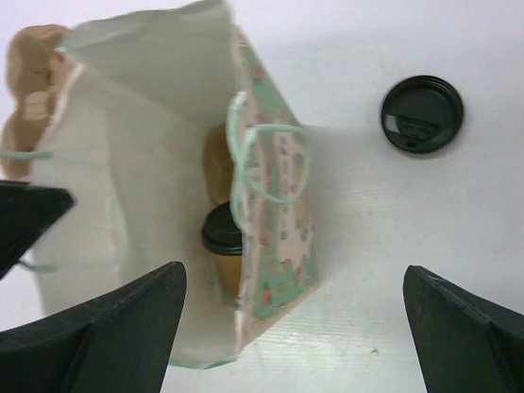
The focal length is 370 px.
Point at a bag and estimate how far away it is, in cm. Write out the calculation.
Location: (158, 77)
Edge pixels: (71, 191), (307, 177)
Apparent size = sqrt((307 - 71)^2 + (191 - 177)^2) = 236 px
Real size ≈ 19.5 cm
Depth = focal length * real size / apparent size = 370 * 19.5 / 236 = 30.6 cm
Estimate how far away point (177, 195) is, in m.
0.371
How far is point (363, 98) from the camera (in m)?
0.455
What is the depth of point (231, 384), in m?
0.480
